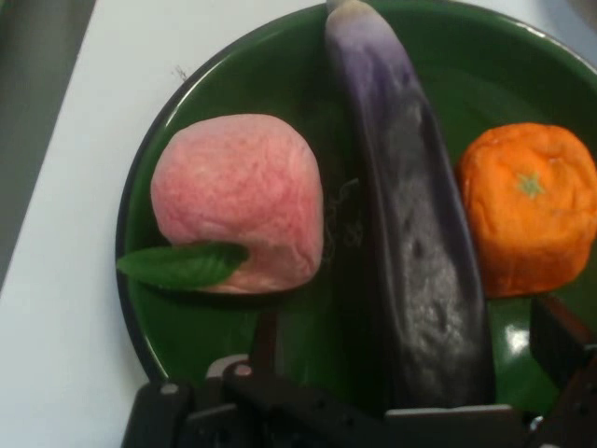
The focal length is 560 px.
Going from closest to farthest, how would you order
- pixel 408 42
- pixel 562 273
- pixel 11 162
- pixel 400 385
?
pixel 400 385, pixel 562 273, pixel 408 42, pixel 11 162

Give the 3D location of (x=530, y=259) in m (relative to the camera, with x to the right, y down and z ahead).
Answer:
(0.082, 0.013, 0.201)

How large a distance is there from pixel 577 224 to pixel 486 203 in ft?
0.10

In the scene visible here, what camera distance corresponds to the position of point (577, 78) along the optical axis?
0.800 ft

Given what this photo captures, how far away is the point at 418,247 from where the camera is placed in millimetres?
200

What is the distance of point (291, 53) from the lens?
269mm

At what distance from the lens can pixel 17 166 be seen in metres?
0.55

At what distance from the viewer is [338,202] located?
257 millimetres

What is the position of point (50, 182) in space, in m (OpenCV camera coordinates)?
(-0.120, -0.020, 0.275)

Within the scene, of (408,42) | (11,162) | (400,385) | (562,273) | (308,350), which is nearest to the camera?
(400,385)

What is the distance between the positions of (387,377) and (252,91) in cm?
14.6

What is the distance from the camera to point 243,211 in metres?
0.19

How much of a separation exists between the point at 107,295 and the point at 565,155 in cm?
19.5

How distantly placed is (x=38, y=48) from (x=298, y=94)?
42.6 cm

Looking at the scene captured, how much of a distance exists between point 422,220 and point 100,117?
17.6 cm

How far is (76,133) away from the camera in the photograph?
0.28 meters

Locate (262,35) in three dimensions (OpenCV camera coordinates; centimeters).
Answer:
(-1.7, -8.6, 26.1)

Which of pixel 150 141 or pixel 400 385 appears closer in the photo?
pixel 400 385

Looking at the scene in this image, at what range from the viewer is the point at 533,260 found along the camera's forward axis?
202mm

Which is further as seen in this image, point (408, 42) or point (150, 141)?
point (408, 42)

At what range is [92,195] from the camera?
27.1cm

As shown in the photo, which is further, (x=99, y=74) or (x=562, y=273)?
(x=99, y=74)

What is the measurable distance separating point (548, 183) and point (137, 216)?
15.7cm
